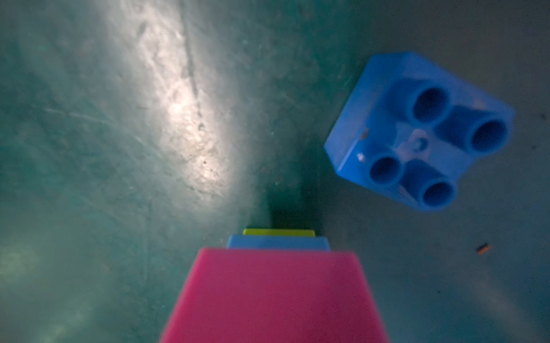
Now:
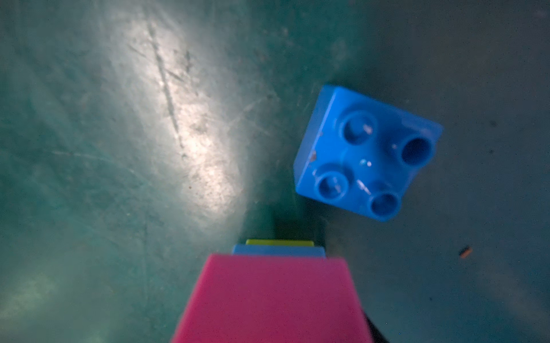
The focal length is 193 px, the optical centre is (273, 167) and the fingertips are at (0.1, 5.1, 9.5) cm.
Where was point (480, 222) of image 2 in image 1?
[505, 220]
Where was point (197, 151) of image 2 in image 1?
[216, 121]
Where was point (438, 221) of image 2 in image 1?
[463, 215]
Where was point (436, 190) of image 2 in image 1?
[469, 183]
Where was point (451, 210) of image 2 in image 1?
[479, 205]
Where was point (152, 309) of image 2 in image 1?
[151, 290]
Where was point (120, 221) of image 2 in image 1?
[121, 194]
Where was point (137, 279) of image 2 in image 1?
[137, 258]
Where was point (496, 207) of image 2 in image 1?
[524, 205]
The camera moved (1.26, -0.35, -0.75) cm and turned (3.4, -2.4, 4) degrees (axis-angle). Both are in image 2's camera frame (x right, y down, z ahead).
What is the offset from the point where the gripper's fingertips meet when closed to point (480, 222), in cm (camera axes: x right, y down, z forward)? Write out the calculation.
Same point in image 1: (505, 220)
Lens distortion: small
Corrected for the turn = (505, 220) rotated by (-3.4, 2.4, -4) degrees = (534, 218)
Disparity in x = 534 - 480 = 54 px
Pixels from centre = 534 - 273 = 261 px
Depth = (focal length · move right - pixels from centre · move ahead) / disparity = (193 · 1.26 - 261 · (-0.75)) / 54 = (243.18 - (-195.75)) / 54 = 438.93 / 54 = 8.1 cm
Right of the camera = (x - centre x) · depth / focal length = (480 - 273) · 8.1 / 193 = 8.7 cm
Down from the camera = (y - centre y) · depth / focal length = (222 - 167) · 8.1 / 193 = 2.3 cm
Offset = (right, down, depth) - fingertips = (8.7, 2.3, 8.1) - (0.1, 5.1, 9.5) = (8.6, -2.8, -1.4) cm
Would closing now pinch that exact spot? no
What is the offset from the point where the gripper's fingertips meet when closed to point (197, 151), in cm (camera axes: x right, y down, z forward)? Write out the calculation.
Same point in image 1: (216, 121)
Lens distortion: small
Corrected for the turn = (216, 121) rotated by (-3.4, 2.4, -4) degrees = (223, 137)
Disparity in x = 223 - 197 = 26 px
Pixels from centre = 223 - 273 = -50 px
Depth = (focal length · move right - pixels from centre · move ahead) / disparity = (193 · 1.26 - (-50) · (-0.75)) / 26 = (243.18 - 37.5) / 26 = 205.68 / 26 = 7.9 cm
Right of the camera = (x - centre x) · depth / focal length = (197 - 273) · 7.9 / 193 = -3.1 cm
Down from the camera = (y - centre y) · depth / focal length = (151 - 167) · 7.9 / 193 = -0.7 cm
Offset = (right, down, depth) - fingertips = (-3.1, -0.7, 7.9) - (0.1, 5.1, 9.5) = (-3.2, -5.8, -1.6) cm
Would closing now pinch that exact spot? no
